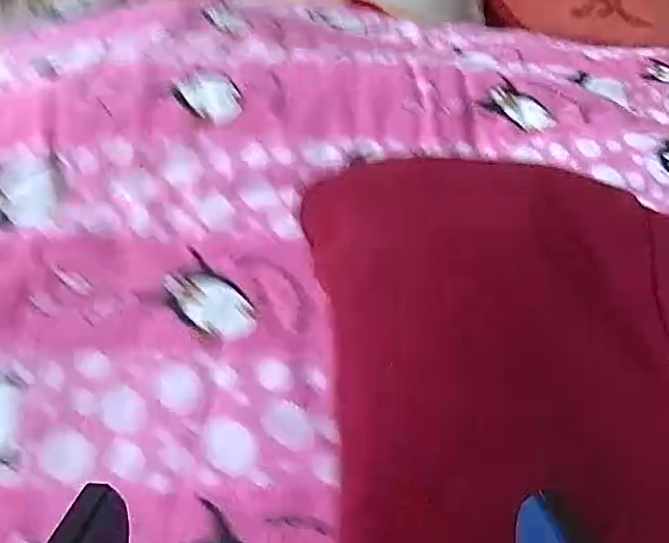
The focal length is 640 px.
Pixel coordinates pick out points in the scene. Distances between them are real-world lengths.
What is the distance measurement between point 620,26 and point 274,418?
84.1 centimetres

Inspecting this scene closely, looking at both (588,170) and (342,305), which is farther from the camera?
(588,170)

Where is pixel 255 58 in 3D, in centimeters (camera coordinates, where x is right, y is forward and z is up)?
(-4.9, 38.8, 13.6)

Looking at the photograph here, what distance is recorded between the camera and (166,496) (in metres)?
0.207

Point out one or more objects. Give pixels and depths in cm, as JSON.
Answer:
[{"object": "dark red garment", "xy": [547, 412], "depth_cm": 16.1}, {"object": "pink penguin-and-white-dot blanket", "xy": [80, 308], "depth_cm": 27.1}]

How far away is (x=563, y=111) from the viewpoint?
0.378m

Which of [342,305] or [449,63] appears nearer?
[342,305]

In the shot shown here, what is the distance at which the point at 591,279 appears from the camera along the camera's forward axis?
7.65 inches

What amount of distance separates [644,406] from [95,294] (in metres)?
0.232

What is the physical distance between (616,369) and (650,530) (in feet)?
0.165

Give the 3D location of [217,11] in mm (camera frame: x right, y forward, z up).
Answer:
(-89, 463, 203)

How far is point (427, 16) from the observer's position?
0.823 m

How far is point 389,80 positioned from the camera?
373 millimetres

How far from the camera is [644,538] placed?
13.7cm

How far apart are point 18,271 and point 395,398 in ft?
0.669

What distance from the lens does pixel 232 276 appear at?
29.7 cm

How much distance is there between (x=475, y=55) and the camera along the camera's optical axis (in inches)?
19.37

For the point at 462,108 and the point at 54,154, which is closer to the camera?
the point at 54,154
